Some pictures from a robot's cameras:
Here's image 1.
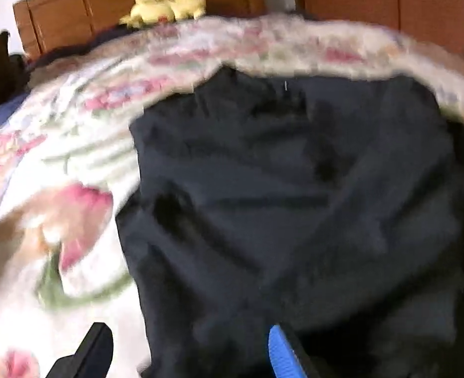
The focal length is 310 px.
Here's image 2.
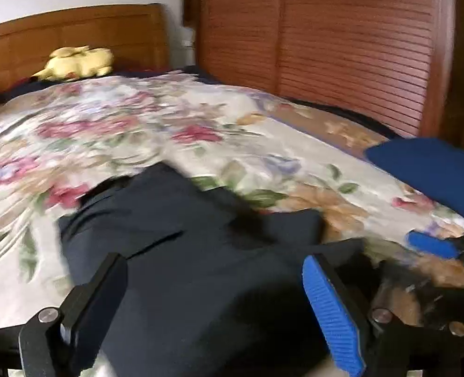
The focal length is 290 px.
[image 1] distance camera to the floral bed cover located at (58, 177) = 14 in
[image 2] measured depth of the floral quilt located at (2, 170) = 21 in
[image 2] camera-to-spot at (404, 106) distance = 29 in
